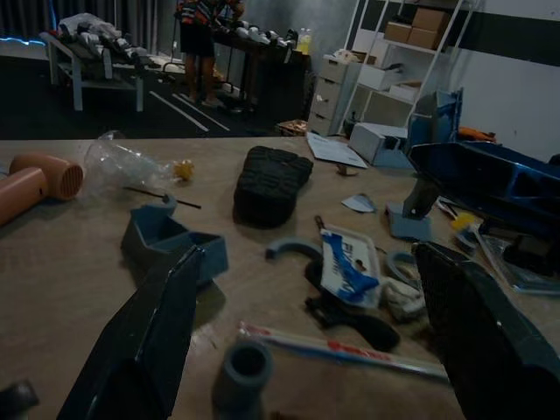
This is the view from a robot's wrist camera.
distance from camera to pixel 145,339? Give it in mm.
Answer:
approx. 68 mm
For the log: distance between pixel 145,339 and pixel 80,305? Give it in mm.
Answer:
approx. 217 mm
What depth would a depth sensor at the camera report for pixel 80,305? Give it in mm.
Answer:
approx. 246 mm
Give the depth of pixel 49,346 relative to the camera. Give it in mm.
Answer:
approx. 215 mm
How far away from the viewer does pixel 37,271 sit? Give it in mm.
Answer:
approx. 264 mm
